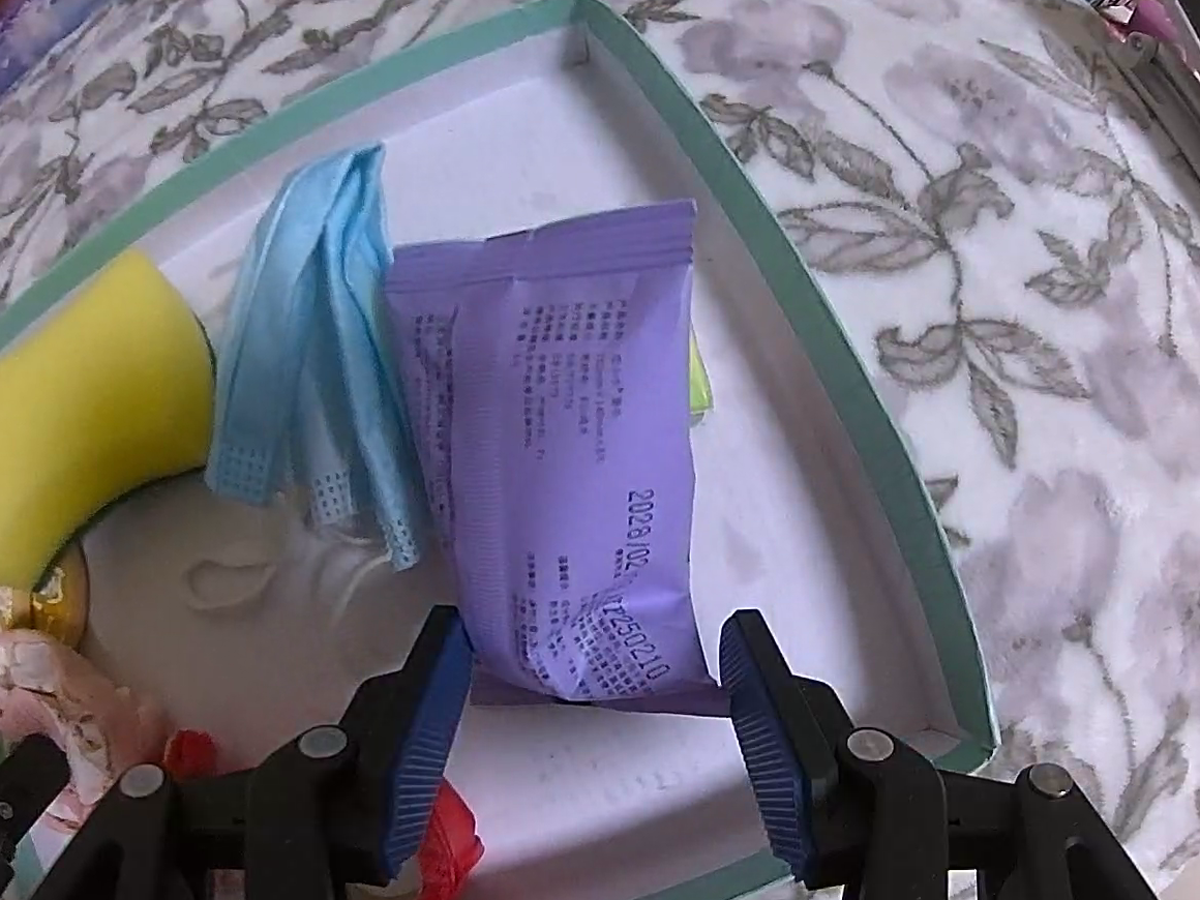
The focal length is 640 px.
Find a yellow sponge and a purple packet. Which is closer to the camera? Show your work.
Yellow sponge: at (102, 405), depth: about 13.1 cm
Purple packet: at (539, 345), depth: about 9.7 cm
Compare the depths: 9.7 < 13.1
Closer: purple packet
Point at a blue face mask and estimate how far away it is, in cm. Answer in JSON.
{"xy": [309, 405], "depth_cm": 12.0}
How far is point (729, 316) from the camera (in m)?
0.155
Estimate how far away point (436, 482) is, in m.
0.111
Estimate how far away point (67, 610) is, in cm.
14.2
